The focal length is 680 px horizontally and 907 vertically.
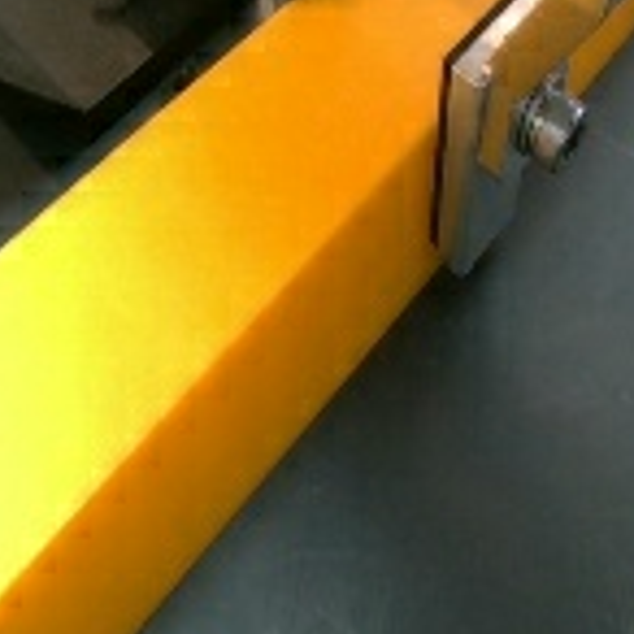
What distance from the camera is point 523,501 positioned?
0.123m

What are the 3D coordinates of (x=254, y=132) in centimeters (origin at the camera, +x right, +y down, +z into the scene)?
(-1.1, -2.4, 11.6)

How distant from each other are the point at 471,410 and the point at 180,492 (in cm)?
5.8

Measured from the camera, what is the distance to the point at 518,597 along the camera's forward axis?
0.116 metres

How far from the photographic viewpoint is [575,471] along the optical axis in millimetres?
125

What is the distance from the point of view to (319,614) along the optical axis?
0.118m

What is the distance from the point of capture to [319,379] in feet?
0.412

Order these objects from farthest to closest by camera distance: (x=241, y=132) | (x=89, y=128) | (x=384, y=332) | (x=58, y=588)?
1. (x=89, y=128)
2. (x=384, y=332)
3. (x=241, y=132)
4. (x=58, y=588)

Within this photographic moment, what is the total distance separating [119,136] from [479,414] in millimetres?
101

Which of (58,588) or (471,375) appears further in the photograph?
(471,375)

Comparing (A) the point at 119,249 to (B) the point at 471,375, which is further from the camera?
(B) the point at 471,375

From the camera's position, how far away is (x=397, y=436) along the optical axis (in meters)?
0.131

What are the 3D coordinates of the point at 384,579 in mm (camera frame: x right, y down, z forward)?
(12, 35, 119)

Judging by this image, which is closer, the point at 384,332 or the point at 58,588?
the point at 58,588

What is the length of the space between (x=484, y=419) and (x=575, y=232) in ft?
0.139

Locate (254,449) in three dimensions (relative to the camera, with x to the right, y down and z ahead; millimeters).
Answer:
(-11, 17, 118)

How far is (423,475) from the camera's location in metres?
0.127

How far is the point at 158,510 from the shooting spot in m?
0.104

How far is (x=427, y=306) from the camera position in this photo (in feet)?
0.467

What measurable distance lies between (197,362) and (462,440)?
0.056 m

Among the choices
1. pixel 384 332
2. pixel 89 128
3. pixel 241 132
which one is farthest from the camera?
pixel 89 128

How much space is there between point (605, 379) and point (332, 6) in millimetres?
77

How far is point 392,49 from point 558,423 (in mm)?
62
